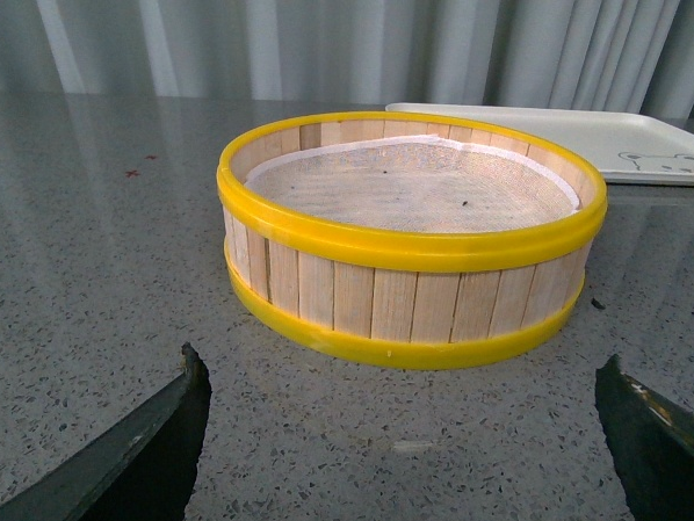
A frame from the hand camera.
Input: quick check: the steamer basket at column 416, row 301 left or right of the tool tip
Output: right
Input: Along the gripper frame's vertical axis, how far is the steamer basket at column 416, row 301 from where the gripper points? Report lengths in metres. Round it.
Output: 0.03 m down
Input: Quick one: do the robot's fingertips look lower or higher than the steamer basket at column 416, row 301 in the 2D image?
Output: lower
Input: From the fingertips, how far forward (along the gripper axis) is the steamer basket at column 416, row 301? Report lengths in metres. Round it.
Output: 0.09 m
